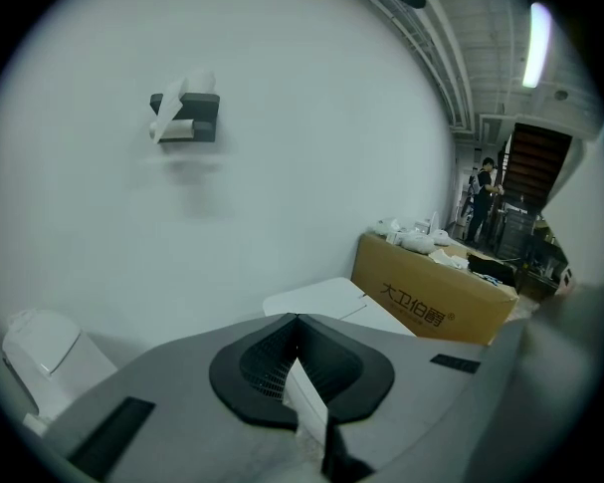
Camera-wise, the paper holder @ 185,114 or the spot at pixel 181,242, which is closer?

the paper holder @ 185,114

